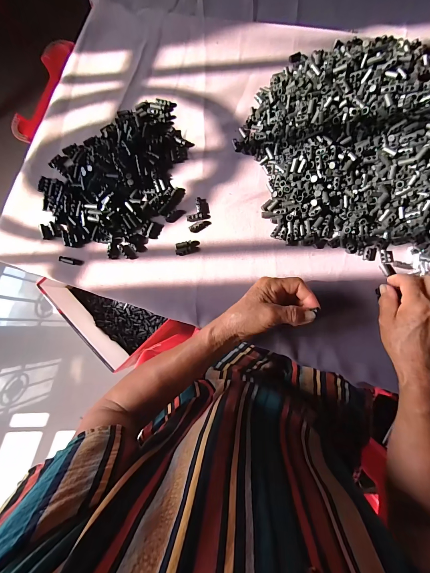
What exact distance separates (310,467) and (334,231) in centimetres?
30.4

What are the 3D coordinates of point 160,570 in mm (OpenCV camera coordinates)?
(-32, 166, 156)

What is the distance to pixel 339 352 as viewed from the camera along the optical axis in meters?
0.375

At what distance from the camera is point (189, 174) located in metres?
0.416

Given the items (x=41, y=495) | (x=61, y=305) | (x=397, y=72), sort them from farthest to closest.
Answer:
(x=61, y=305) > (x=397, y=72) > (x=41, y=495)

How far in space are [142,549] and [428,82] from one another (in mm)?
589

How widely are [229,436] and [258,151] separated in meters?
0.389

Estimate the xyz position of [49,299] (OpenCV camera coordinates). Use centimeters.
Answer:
(-47.2, 3.6, 76.7)

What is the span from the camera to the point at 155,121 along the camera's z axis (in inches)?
16.40

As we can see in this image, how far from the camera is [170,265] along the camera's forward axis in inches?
15.87

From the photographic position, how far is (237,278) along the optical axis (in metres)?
0.397

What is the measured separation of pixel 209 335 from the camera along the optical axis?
32.8cm

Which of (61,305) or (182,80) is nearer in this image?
(182,80)

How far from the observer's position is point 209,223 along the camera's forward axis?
0.407 m

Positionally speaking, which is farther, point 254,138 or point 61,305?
point 61,305

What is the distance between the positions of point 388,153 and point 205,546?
0.470 metres

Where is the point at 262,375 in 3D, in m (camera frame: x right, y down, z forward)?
(0.083, 0.156, 0.473)

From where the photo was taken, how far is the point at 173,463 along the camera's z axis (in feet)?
0.835

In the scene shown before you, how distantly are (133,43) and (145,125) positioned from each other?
0.173 metres

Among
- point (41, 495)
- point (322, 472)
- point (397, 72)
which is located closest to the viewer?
point (41, 495)

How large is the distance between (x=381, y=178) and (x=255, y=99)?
0.227m

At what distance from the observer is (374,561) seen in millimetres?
204

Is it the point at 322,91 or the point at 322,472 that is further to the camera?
the point at 322,91
